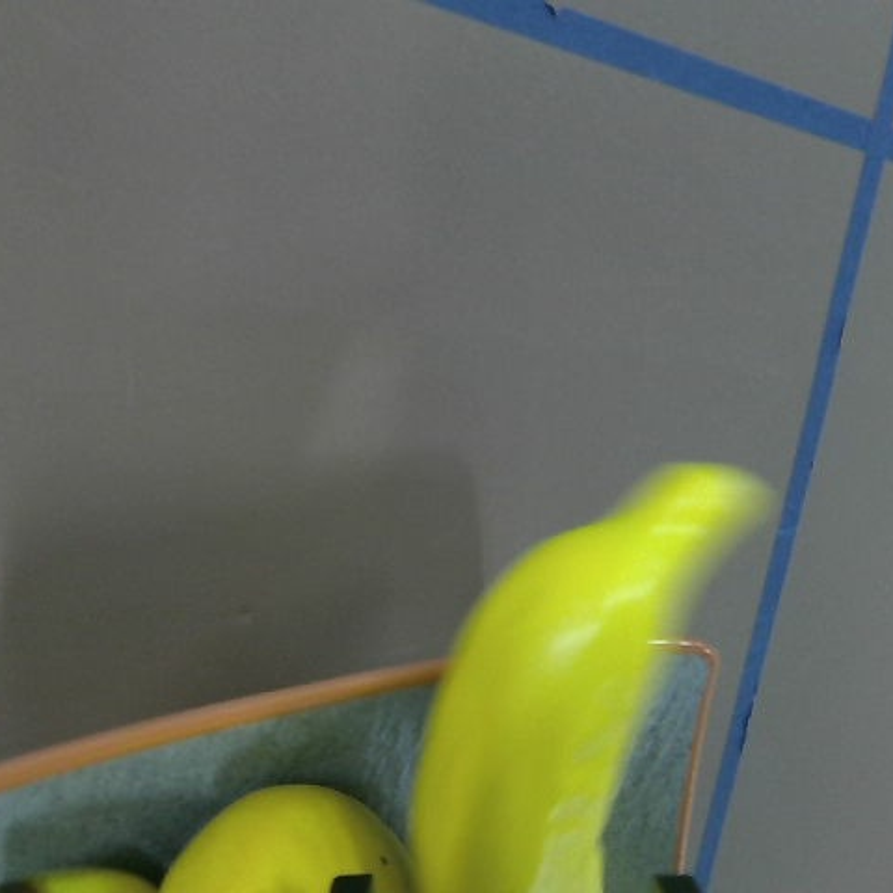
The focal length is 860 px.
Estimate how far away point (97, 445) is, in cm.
20.1
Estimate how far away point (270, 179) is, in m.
0.204
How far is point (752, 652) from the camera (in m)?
0.327
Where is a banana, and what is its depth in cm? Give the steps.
Location: (547, 689)
Edge pixels: (462, 629), (644, 709)
Size in the image = sqrt((644 - 462)^2 + (709 - 629)^2) = 199 px
Real size ≈ 4.2 cm
Distance from the camera = focal length * real size / size in the image = 860 * 4.2 / 199 = 18.2 cm
